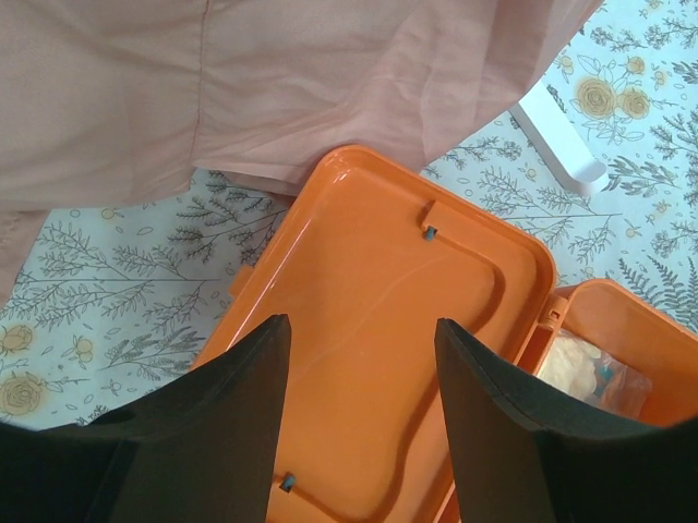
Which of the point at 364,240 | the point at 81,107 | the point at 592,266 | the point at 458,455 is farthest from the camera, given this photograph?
the point at 592,266

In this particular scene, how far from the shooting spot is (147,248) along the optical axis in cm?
35.4

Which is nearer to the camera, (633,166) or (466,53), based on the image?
(466,53)

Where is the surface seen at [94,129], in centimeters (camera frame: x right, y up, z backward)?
(-9.8, 5.1, -18.4)

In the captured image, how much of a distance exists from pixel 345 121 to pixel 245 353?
196mm

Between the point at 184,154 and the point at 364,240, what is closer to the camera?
the point at 184,154

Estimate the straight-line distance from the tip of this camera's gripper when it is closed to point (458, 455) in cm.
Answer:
5.3

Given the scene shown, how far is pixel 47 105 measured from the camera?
6.65 inches

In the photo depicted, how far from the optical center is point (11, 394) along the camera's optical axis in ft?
1.09

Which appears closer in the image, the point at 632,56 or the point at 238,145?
the point at 238,145

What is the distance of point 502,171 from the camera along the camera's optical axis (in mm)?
398

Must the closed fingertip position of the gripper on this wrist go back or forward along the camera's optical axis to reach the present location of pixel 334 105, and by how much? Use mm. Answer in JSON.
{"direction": "forward", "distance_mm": 58}

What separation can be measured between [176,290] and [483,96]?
25.2 cm

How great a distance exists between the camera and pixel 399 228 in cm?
29.9

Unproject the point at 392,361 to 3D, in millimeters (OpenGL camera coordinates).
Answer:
(27, -62, -290)

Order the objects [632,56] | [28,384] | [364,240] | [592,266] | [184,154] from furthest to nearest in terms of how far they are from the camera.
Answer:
[632,56] → [592,266] → [28,384] → [364,240] → [184,154]

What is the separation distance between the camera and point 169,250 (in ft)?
1.17

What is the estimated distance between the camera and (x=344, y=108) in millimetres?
248

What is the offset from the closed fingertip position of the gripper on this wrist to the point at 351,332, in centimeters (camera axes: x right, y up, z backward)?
(-0.3, -2.4, -14.2)

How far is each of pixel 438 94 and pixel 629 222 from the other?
0.26m

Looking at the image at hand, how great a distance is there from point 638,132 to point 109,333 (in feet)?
1.57

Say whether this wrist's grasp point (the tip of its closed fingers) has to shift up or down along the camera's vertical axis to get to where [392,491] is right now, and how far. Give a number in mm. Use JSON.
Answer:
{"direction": "down", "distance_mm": 116}

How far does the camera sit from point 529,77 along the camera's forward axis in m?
0.24

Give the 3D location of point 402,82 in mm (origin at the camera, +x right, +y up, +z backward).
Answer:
(29, 96, -249)

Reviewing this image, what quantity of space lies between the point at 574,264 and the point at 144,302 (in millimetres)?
350

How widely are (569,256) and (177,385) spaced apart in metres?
0.38

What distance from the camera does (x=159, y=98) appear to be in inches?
7.24
